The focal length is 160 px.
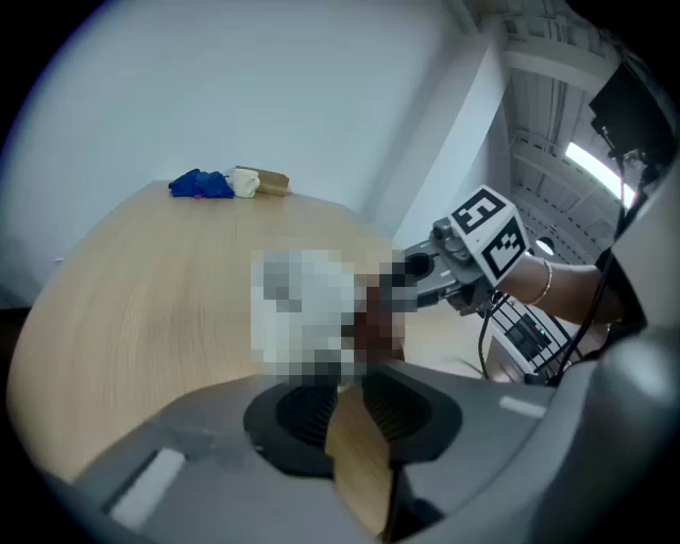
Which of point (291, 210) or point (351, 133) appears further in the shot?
point (351, 133)

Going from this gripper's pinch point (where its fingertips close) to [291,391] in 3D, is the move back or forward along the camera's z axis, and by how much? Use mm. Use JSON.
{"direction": "back", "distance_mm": 49}

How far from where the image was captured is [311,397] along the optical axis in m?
0.073

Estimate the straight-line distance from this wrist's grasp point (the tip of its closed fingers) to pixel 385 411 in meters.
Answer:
0.048

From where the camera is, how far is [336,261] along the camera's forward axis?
36.9cm

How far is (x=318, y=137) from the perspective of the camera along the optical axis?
0.630m

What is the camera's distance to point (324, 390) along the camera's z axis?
0.281 feet

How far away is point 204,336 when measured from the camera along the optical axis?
0.140 meters

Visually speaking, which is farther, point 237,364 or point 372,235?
point 372,235

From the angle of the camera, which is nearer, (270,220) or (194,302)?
(194,302)

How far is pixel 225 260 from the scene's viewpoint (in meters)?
0.238

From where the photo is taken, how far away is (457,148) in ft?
2.437

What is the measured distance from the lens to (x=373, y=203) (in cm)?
108.7

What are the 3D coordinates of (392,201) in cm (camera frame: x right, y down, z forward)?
(34.2, -49.6, 102.1)

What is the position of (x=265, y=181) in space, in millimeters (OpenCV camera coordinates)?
(-319, -381, 570)

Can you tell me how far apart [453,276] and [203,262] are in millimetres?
352

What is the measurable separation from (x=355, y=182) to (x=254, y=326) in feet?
3.199

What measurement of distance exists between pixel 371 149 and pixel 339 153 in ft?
0.684

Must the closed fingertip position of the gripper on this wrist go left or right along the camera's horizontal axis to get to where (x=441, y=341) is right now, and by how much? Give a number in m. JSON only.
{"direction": "right", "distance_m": 0.187}

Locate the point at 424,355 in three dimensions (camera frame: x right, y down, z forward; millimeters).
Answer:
(136, 137, 234)

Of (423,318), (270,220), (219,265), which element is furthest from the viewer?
(270,220)

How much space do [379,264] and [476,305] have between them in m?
0.301

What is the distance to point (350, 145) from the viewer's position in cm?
72.1

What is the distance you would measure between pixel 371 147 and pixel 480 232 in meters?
0.951

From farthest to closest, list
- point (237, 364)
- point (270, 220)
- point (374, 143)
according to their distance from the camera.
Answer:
point (374, 143), point (270, 220), point (237, 364)

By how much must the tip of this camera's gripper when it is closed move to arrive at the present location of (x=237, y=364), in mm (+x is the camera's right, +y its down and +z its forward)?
(-117, 41, 25)

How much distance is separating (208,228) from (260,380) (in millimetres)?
366
